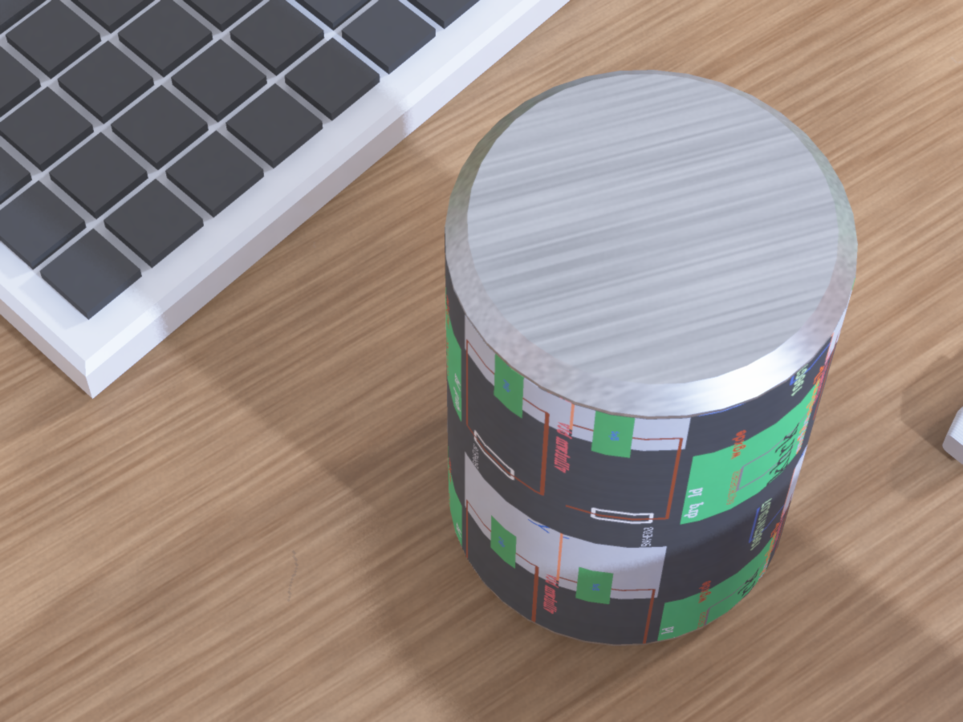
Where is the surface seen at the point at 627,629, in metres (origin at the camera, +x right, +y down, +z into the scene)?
(0.030, 0.056, 0.458)

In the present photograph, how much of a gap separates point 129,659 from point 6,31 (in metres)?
0.162

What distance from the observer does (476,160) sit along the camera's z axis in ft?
1.313

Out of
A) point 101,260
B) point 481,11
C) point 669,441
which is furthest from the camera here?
point 481,11

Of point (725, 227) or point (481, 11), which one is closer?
point (725, 227)

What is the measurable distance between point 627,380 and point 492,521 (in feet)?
0.247

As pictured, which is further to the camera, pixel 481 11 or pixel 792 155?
pixel 481 11

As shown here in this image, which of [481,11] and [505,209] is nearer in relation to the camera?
[505,209]

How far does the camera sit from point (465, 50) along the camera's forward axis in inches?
20.93

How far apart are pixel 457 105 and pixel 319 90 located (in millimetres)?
38

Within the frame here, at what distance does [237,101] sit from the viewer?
1.708 ft

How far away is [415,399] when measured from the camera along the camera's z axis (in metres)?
0.500

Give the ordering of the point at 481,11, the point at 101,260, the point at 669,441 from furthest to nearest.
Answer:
1. the point at 481,11
2. the point at 101,260
3. the point at 669,441

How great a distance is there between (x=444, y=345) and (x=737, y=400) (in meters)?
0.139

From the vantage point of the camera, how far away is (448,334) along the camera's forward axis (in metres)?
0.412

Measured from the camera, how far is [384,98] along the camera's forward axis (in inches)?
20.63

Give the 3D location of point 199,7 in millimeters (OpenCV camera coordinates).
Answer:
(-68, -86, 534)

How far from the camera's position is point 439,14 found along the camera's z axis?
0.533 meters

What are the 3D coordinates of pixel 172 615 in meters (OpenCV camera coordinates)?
(-0.066, 0.055, 0.473)

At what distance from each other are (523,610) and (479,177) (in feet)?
0.362

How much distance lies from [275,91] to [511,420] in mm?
154

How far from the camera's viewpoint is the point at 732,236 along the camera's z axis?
39.1 cm

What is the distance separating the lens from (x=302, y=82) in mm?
523
